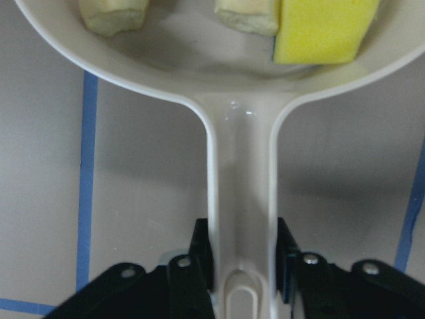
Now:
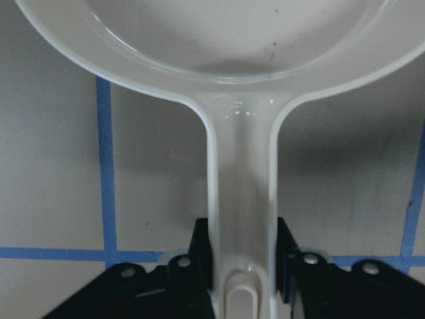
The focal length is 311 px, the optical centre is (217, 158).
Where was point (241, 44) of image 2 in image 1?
hidden
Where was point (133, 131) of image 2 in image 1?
[113, 197]
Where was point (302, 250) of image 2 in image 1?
on the gripper
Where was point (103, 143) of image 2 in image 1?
[83, 206]
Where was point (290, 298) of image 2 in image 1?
on the gripper
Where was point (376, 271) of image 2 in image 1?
on the gripper
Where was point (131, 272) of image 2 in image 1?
on the gripper
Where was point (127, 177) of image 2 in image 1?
[103, 240]
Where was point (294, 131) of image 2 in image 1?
hidden
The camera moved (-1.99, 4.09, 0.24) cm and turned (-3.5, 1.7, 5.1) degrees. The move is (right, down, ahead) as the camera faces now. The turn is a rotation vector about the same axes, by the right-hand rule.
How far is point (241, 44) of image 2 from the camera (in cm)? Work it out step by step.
In image 1: hidden, so can't triangulate
Estimated depth ≈ 17.7 cm
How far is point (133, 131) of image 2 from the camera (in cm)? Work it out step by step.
In image 1: (113, 197)
Lens distortion: small
Without the rotation = (113, 197) rotated by (3.5, -1.7, -5.1) degrees = (106, 188)
Parallax in y = 188 - 131 = 57 px
Pixels from centre = 188 - 158 = 30 px
Depth = (focal length × move down - pixels from centre × move ahead) / parallax = (311 × 4.09 - 30 × 0.24) / 57 = (1271.99 - 7.2) / 57 = 1264.79 / 57 = 22.2 cm
